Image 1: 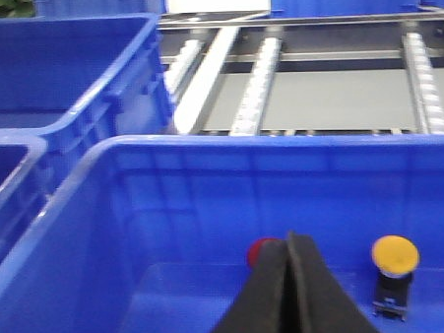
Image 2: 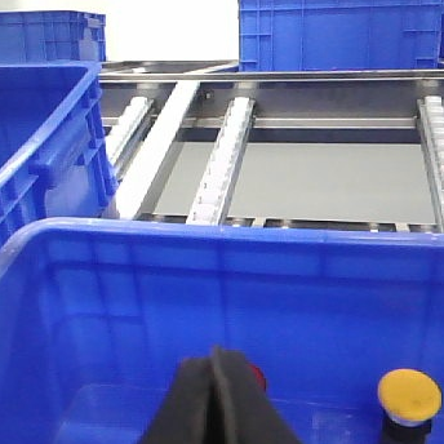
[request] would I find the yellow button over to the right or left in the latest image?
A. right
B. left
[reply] A
